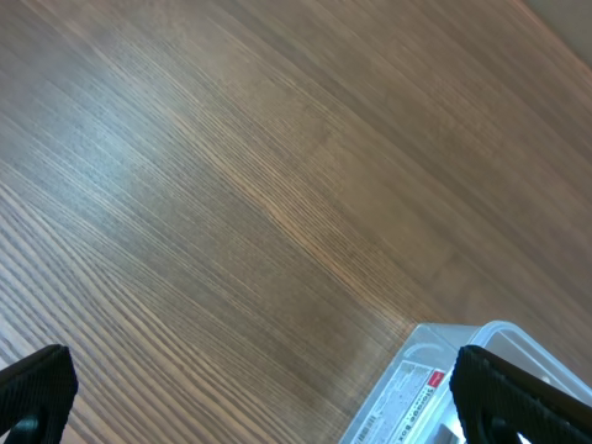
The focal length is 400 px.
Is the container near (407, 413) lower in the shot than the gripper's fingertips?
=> yes
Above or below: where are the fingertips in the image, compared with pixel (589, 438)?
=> above
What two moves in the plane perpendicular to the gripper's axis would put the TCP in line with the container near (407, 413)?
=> 9.6 centimeters right, 16.4 centimeters down
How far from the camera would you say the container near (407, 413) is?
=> 27.2 centimeters
